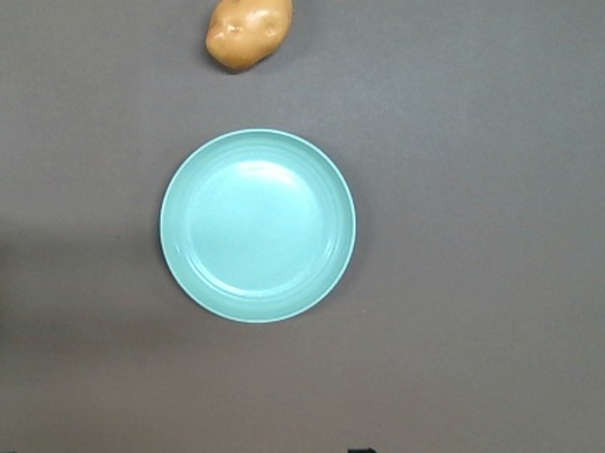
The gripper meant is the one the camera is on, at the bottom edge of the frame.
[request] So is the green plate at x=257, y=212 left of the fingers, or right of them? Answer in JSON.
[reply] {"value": "right"}
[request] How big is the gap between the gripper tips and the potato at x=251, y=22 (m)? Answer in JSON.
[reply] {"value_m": 0.438}
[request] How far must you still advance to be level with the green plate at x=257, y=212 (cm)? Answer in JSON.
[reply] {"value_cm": 43.1}
